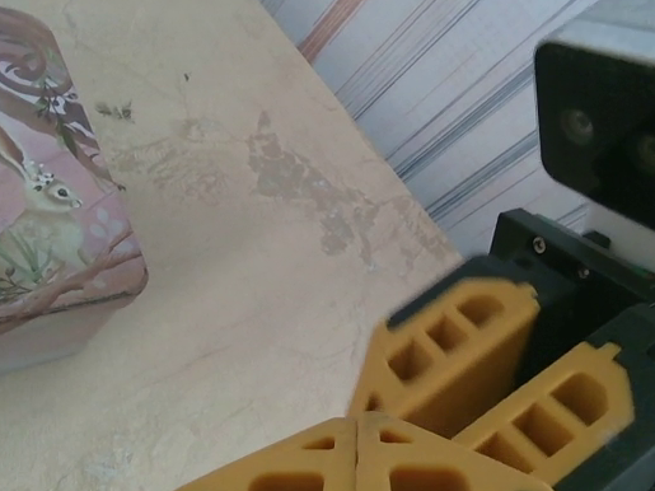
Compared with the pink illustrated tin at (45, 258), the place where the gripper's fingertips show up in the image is lower.
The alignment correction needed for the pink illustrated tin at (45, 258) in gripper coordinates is 5.4 in left and 1.0 in down.
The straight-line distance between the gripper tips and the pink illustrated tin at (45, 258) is 7.3 in.
